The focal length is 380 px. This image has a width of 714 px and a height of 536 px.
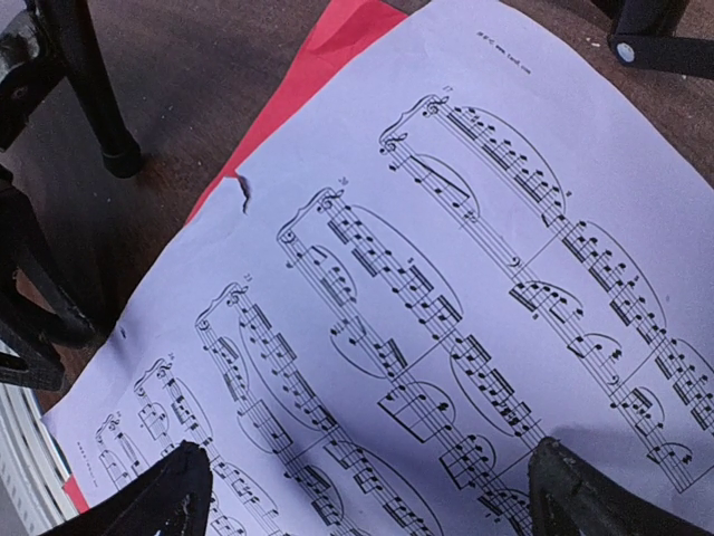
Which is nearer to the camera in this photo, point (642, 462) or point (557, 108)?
point (642, 462)

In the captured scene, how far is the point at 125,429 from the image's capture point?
0.14 m

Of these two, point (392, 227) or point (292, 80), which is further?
point (292, 80)

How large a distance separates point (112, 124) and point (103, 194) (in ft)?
0.19

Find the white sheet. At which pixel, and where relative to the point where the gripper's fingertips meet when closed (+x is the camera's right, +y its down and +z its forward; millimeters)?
[446,279], offset (23, -50, 16)

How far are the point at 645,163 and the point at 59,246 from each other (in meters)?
0.28

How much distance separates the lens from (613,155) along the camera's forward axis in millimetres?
98

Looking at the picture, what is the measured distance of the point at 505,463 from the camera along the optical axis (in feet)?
0.31

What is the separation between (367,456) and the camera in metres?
0.11

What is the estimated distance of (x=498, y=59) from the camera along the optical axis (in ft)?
0.37

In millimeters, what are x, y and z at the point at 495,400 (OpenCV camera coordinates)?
(38, 38, 98)

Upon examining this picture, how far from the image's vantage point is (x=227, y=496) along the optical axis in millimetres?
118

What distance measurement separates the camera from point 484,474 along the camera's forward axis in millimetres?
96

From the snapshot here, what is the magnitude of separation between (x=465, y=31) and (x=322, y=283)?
0.345 feet

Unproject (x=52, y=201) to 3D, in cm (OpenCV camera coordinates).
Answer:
(-19.9, -4.1, 18.4)

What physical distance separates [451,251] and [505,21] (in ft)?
0.30

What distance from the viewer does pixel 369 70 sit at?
126 millimetres
